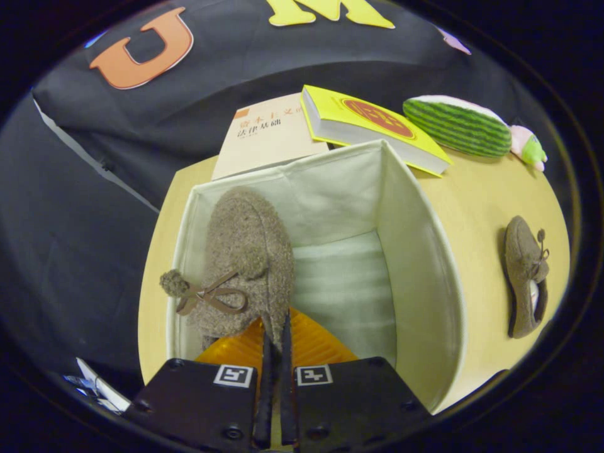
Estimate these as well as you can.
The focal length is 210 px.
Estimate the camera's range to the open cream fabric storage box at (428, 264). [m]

0.129

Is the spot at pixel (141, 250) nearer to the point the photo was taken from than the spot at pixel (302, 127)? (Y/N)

N

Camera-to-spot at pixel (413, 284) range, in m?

0.159

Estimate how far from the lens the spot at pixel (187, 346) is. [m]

0.111

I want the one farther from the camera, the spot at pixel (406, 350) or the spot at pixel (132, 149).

spot at pixel (132, 149)

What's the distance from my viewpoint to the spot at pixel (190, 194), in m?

0.172

